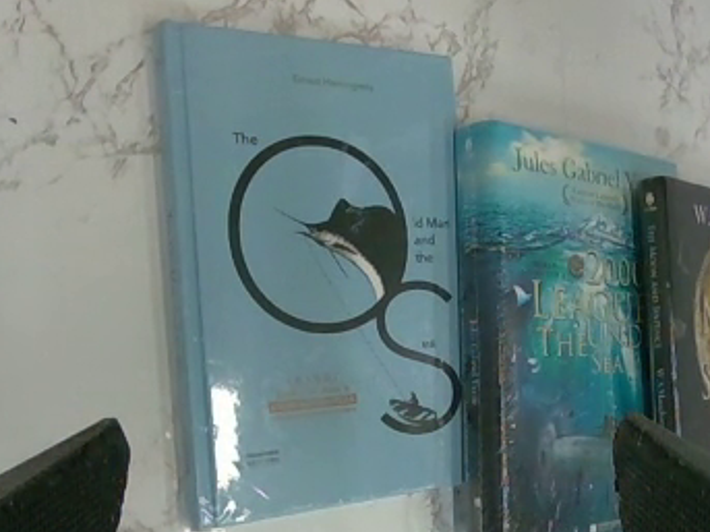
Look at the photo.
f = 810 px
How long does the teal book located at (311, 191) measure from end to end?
213mm.
